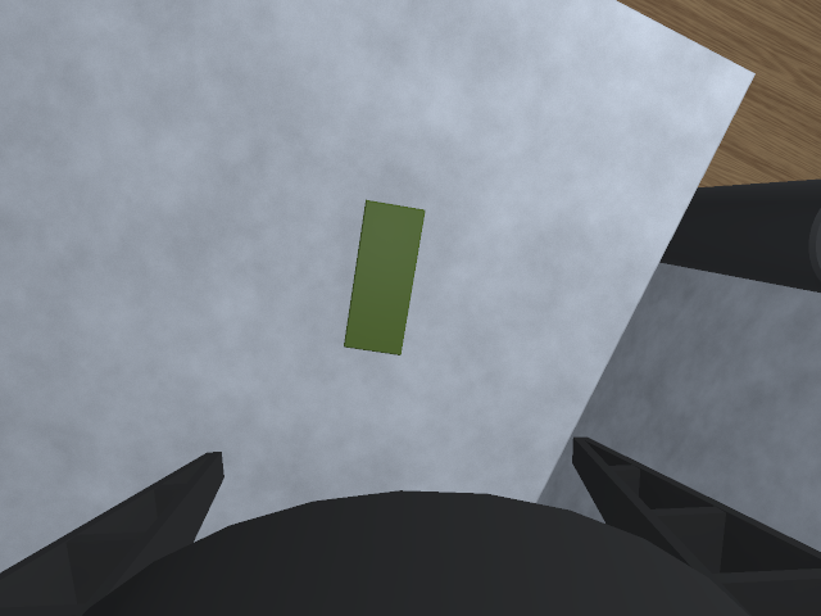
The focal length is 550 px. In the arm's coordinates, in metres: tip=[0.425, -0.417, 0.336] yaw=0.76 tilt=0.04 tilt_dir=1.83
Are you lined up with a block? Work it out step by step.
Block: pixel (384, 277)
Going straight down, the gripper lands at: (385, 285)
Offset right in the image ~ -0.001 m
Offset up in the image ~ 0.005 m
Image right, in the arm's axes = (cos(yaw), sin(yaw)) = (cos(0.76), sin(0.76)) = (0.725, 0.689)
Image up, in the arm's axes = (-sin(yaw), cos(yaw)) = (-0.689, 0.725)
Move = offset right * image right + offset up * image up = -0.001 * (0.725, 0.689) + 0.005 * (-0.689, 0.725) = (-0.004, 0.003) m
Target = tip + move = (0.425, -0.417) + (-0.004, 0.003) = (0.421, -0.414) m
Length of the move = sqrt((-0.004)**2 + 0.003**2) = 0.005 m
Lined up (within 0.02 m)? 0.005 < 0.02, so yes
